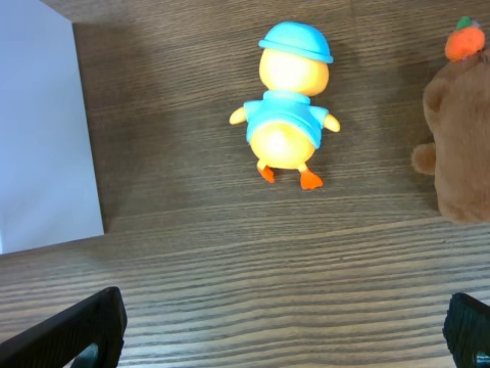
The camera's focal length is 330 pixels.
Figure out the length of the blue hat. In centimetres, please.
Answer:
The longest measurement of the blue hat is around 4.3 cm.
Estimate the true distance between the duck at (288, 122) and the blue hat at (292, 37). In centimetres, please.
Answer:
distance from the duck at (288, 122) to the blue hat at (292, 37) is roughly 5.9 cm
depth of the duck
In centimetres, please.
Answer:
The camera is separated from the duck by 21.8 cm.
